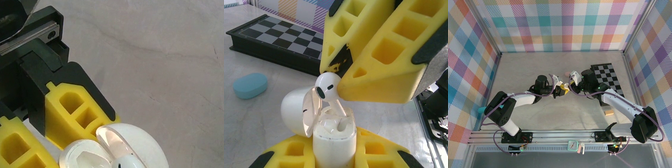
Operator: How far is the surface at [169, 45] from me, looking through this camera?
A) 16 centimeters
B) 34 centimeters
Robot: B) 34 centimeters
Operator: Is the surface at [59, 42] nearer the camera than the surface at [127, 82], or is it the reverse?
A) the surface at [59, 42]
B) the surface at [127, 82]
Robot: A) the surface at [59, 42]
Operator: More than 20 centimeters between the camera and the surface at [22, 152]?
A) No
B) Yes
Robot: A) No
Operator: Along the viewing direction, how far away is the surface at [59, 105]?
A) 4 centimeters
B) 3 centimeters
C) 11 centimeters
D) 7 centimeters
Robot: C) 11 centimeters
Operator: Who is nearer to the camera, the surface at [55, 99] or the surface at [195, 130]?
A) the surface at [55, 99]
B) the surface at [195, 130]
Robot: A) the surface at [55, 99]
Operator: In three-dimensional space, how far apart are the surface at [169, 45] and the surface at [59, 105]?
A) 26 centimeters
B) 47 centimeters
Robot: A) 26 centimeters
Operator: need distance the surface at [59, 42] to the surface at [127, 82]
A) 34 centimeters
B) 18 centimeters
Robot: B) 18 centimeters
